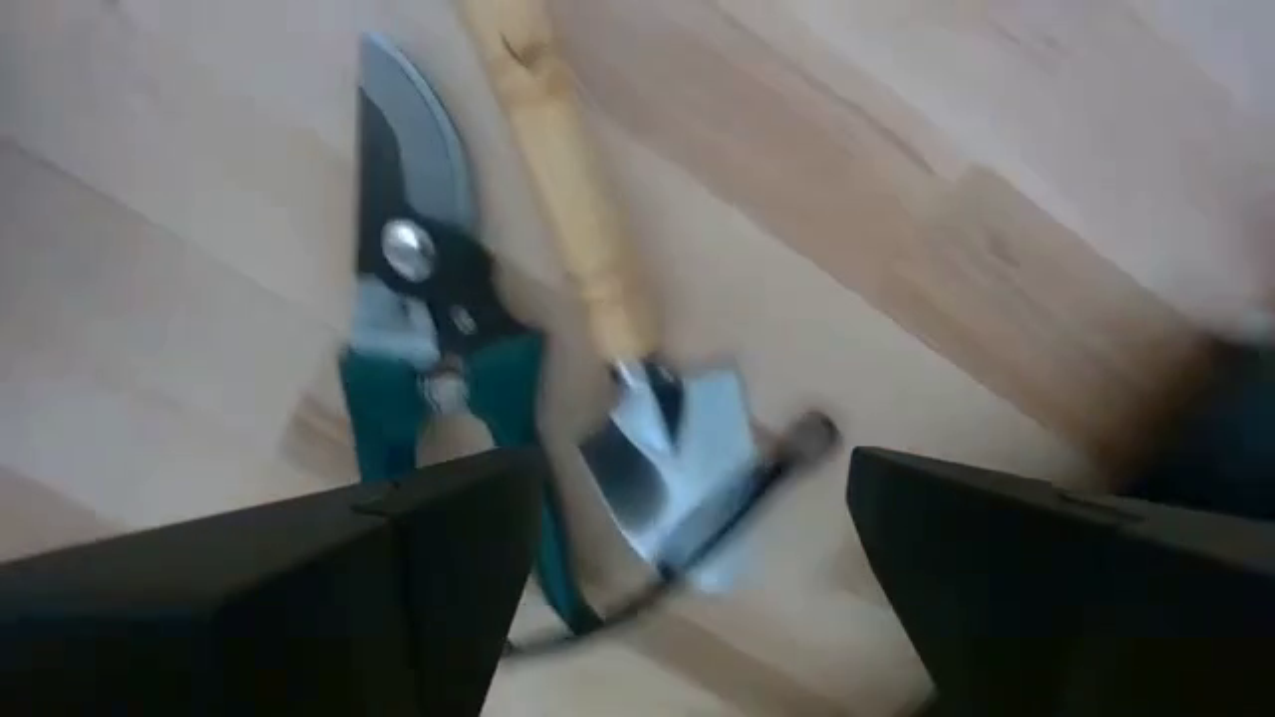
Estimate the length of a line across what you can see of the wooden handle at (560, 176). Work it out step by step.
Real span ≈ 1.6 cm
Endpoints: (536, 186), (594, 163)
Apparent span = √((594 - 536)² + (186 - 163)²) = 62 px
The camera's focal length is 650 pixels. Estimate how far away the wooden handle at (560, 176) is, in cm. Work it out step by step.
Depth = focal length · real span / apparent span = 650 · 1.6 / 62 = 16.8 cm
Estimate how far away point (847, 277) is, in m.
0.170
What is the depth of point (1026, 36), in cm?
15.1
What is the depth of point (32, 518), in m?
0.203
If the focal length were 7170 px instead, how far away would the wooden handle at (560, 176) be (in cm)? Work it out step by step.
Depth = focal length · real span / apparent span = 7170 · 1.6 / 62 = 185.0 cm
